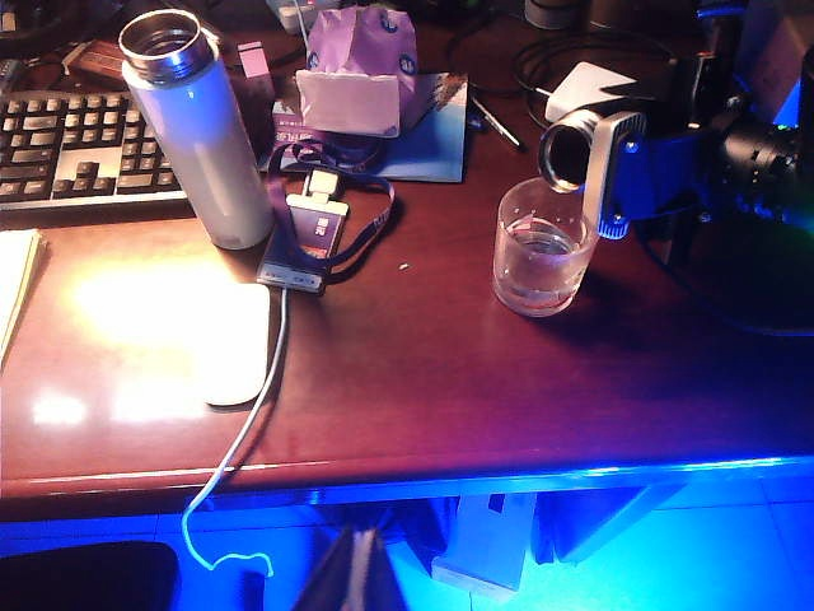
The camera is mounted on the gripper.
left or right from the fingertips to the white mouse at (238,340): left
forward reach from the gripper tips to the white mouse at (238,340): 34.3 centimetres
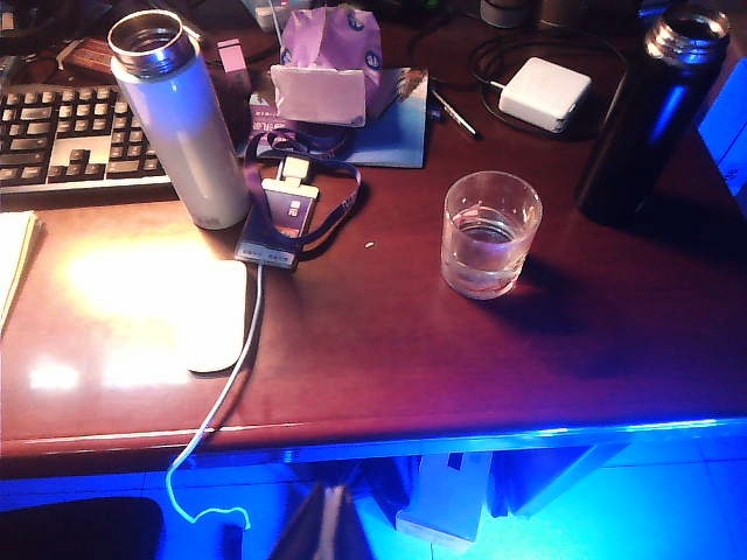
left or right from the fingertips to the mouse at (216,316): left
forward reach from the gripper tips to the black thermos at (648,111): 37.2 centimetres
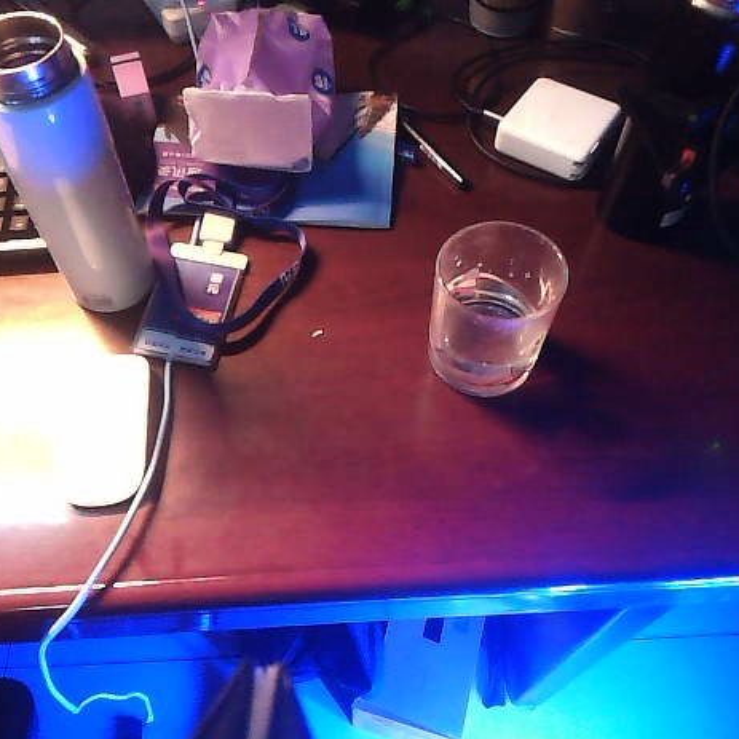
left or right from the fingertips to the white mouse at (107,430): left
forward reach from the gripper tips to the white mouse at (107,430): 34.2 centimetres
